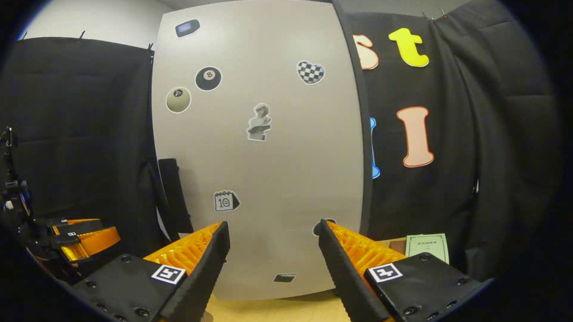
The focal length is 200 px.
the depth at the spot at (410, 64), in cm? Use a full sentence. From the viewpoint of this photo, the spot at (410, 64) is 68.9 centimeters away.
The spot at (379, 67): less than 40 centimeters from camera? no
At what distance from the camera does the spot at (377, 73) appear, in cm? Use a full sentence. The spot at (377, 73) lies at roughly 73.3 centimeters from the camera.
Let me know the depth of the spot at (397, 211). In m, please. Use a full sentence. The spot at (397, 211) lies at roughly 0.784 meters from the camera.
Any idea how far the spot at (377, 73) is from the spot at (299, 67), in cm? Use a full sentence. The vector from the spot at (377, 73) to the spot at (299, 67) has a length of 67.9 centimeters.
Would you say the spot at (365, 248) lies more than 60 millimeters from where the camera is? yes
